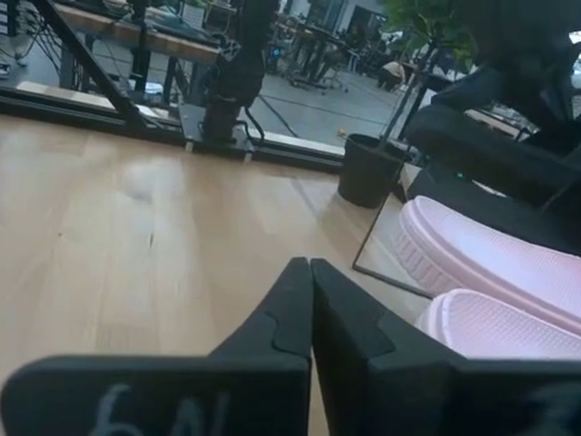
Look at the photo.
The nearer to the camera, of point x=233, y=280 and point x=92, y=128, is point x=233, y=280.
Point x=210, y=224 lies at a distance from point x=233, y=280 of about 4.1 in.
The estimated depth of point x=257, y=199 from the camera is 23.2 in.
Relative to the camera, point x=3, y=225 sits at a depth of 14.2 in.
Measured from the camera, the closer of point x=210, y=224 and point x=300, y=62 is point x=210, y=224.
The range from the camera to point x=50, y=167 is 18.8 in.
